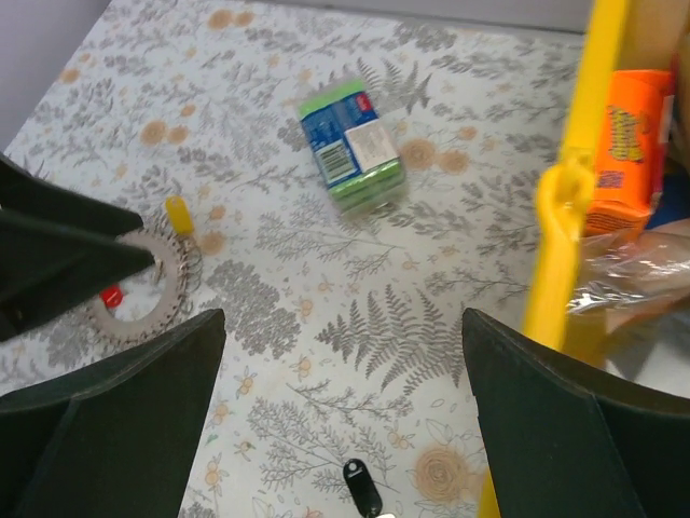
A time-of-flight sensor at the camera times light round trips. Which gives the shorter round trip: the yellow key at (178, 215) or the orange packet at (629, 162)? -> the orange packet
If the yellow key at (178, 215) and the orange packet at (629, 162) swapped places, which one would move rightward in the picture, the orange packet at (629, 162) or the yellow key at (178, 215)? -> the yellow key
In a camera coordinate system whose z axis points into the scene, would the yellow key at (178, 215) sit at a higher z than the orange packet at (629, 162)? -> yes
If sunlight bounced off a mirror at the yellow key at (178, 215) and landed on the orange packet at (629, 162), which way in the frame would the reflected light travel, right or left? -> right
